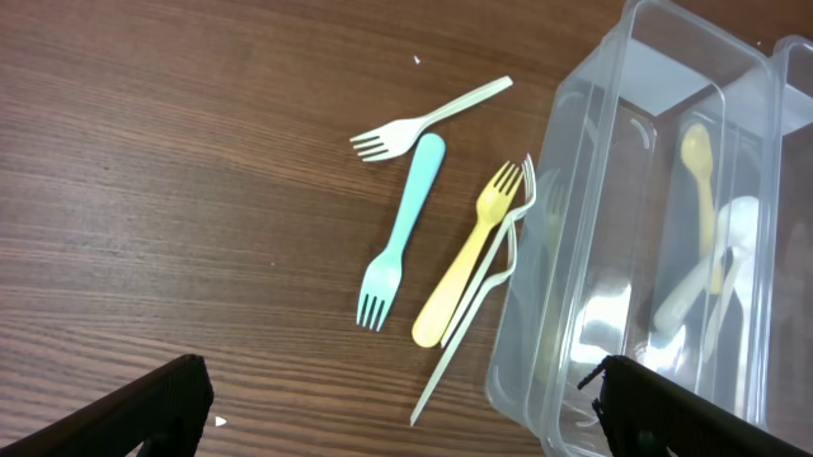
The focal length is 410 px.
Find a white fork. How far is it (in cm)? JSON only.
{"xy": [385, 144], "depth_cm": 31.8}
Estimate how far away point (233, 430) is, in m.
0.254
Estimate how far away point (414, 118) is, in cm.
33.1
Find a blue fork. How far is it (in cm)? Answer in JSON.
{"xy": [382, 277], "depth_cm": 29.3}
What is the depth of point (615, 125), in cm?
38.0
